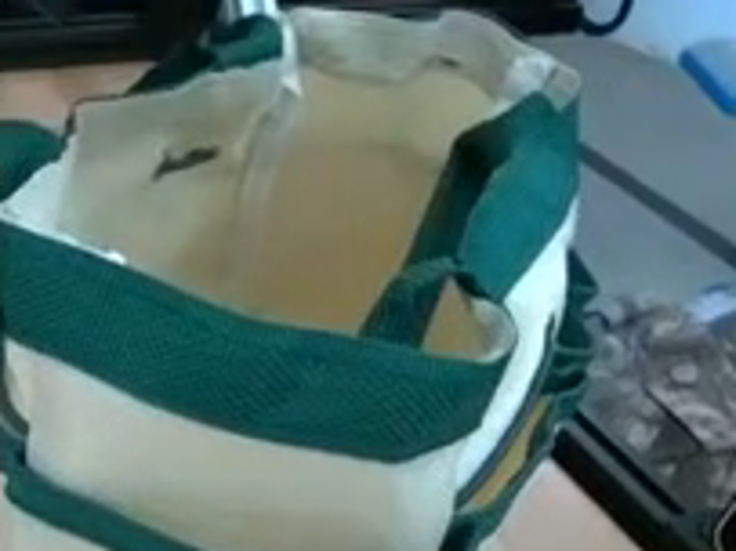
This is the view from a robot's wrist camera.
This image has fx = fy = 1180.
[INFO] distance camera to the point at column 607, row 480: 43.4 centimetres.
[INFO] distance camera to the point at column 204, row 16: 66.9 centimetres.
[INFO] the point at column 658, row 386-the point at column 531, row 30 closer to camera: The point at column 658, row 386.
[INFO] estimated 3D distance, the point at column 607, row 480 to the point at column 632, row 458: 1.6 centimetres.
